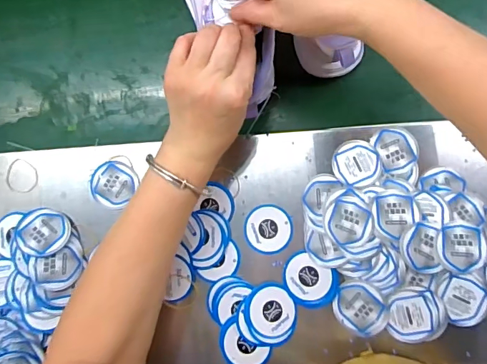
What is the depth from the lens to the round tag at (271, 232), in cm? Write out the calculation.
Opposite edges: (268, 204), (268, 254)
Real size across the line of sight ≈ 5.1 cm
Size in the image = 254 - 204 = 50 px
Focal length ≈ 420 px
Distance = focal length * real size / size in the image = 420 * 5.1 / 50 = 42.8 cm
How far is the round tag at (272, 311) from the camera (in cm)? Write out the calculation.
Opposite edges: (270, 284), (270, 346)
Real size across the line of sight ≈ 6.0 cm
Size in the image = 346 - 284 = 62 px
Distance = focal length * real size / size in the image = 420 * 6.0 / 62 = 40.6 cm
